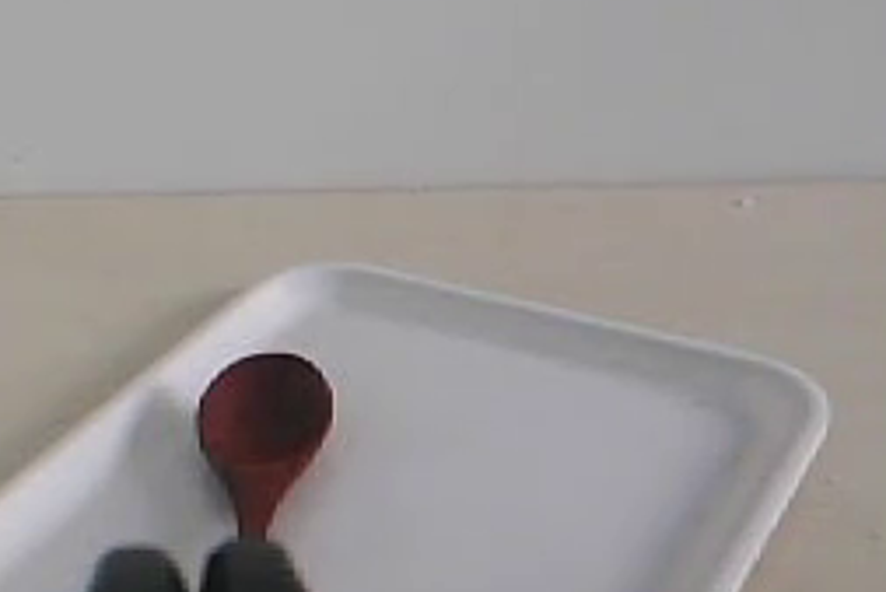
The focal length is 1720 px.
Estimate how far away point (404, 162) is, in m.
0.697
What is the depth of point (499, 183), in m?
0.696
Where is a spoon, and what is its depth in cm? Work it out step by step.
Pixel: (264, 415)
Edges: (201, 401), (305, 467)
Size in pixels = √((305 − 201)² + (467 − 401)²) = 123 px
Real size ≈ 3.9 cm
Depth = focal length × real size ÷ size in pixels = 1720 × 3.9 ÷ 123 = 54.5 cm
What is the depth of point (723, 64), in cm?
66.2
